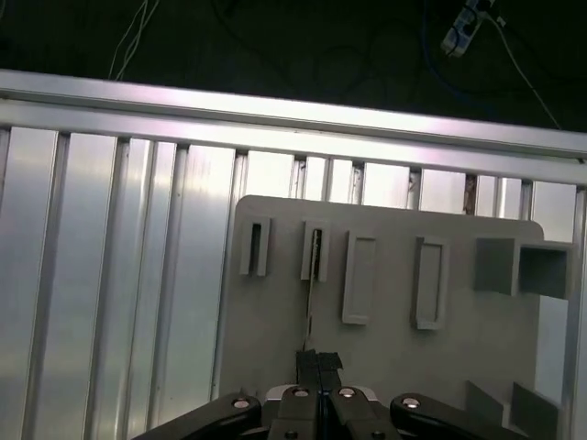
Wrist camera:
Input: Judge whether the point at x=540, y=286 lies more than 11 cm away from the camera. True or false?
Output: True
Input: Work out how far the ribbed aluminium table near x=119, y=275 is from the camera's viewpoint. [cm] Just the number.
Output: 24.0
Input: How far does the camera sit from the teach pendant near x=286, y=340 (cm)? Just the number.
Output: Not in view
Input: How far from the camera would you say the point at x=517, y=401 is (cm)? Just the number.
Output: 23.3
